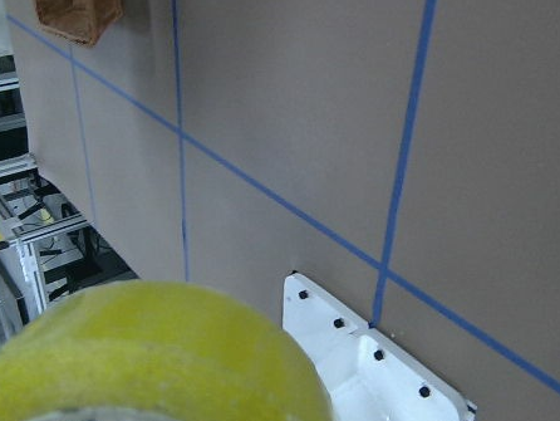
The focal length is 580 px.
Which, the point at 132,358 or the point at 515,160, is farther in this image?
the point at 515,160

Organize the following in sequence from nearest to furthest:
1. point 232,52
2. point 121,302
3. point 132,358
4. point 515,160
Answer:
1. point 132,358
2. point 121,302
3. point 515,160
4. point 232,52

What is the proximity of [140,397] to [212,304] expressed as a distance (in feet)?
0.105

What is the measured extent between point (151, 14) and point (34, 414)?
778 millimetres

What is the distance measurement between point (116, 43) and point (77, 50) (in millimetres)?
179

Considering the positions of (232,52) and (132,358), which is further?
(232,52)

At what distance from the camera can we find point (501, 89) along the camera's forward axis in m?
0.428

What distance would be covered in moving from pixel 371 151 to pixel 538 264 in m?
0.180

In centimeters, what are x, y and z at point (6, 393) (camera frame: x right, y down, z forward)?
(-5.3, 3.5, 11.1)

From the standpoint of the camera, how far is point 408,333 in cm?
58.9

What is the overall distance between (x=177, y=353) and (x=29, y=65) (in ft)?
4.515

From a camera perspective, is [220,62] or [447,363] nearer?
[447,363]

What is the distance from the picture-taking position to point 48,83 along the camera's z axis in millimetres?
1250

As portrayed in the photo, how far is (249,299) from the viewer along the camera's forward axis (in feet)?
2.727

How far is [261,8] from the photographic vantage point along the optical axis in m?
0.617

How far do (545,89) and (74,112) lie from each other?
0.989 metres

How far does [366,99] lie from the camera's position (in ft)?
1.762

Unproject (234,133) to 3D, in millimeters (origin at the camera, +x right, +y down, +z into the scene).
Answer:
(-58, -97, 733)

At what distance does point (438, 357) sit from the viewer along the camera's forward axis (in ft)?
1.852

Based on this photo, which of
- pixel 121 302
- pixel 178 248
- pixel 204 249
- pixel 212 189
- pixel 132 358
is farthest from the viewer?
pixel 178 248

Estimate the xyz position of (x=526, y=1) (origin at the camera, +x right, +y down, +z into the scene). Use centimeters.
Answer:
(16.7, -14.2, 39.4)

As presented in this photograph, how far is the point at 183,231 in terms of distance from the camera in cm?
94.3

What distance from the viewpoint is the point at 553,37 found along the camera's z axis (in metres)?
0.388
